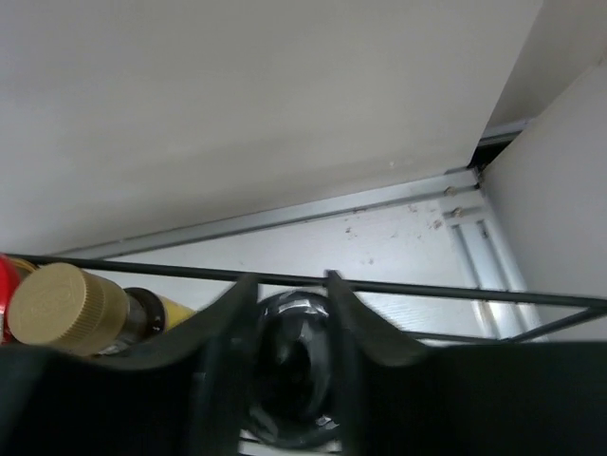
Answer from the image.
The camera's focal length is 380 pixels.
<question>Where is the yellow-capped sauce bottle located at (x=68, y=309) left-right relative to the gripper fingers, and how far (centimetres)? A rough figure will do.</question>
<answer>Looks like 7 centimetres to the left.</answer>
